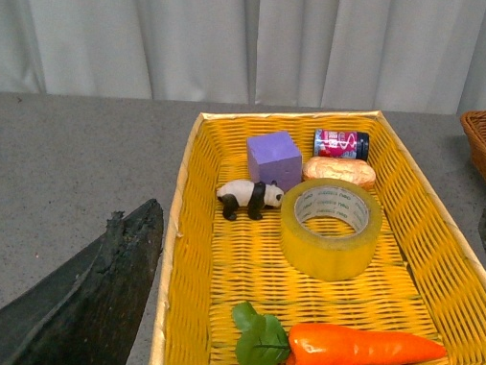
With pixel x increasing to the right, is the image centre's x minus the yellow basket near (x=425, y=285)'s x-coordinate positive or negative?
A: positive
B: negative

B

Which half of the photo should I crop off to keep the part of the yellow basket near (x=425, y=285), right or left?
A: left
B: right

A

